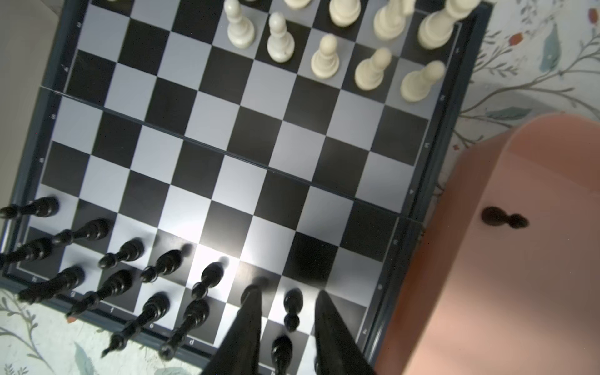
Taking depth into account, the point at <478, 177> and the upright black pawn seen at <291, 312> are 0.120 metres apart.
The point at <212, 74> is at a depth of 0.128 metres.
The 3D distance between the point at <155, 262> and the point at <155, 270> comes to 0.022 metres.
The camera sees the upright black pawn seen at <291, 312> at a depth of 0.116 metres.
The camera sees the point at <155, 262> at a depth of 0.132 metres.
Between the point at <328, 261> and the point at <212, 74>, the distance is 0.127 metres.
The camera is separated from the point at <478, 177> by 0.110 metres.
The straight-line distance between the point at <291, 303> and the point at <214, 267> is 0.050 metres.
